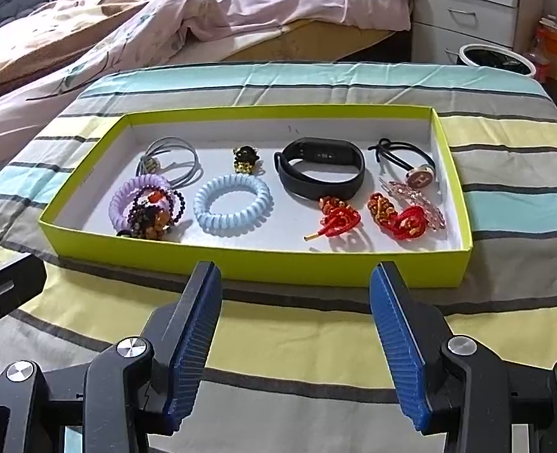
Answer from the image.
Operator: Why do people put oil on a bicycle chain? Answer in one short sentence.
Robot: Oil reduces friction and helps keep the chain from rusting.
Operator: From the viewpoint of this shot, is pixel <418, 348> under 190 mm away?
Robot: yep
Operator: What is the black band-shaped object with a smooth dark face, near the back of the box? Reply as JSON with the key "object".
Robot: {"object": "fitness tracker wristband"}
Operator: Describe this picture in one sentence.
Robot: A shallow white box with a yellow-green rim holds hair ties, bracelets, red knotted cords and a black wristband on a striped cloth, with two blue-padded gripper fingers in front of it.
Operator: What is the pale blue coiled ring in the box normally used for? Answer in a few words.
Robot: Tying up hair
